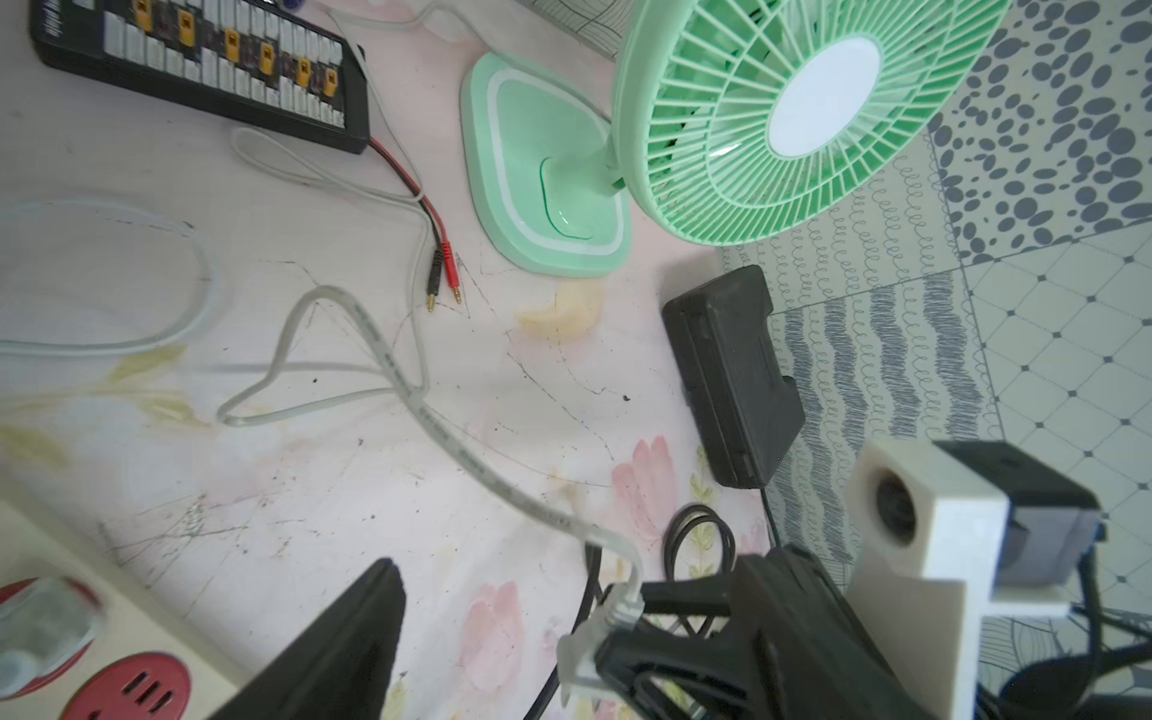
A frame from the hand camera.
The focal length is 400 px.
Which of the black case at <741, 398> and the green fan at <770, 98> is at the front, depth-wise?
Closer: the green fan
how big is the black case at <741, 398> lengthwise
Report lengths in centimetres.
Around 23.2 cm long.
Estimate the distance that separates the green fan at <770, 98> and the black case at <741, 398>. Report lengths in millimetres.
approx 328 mm
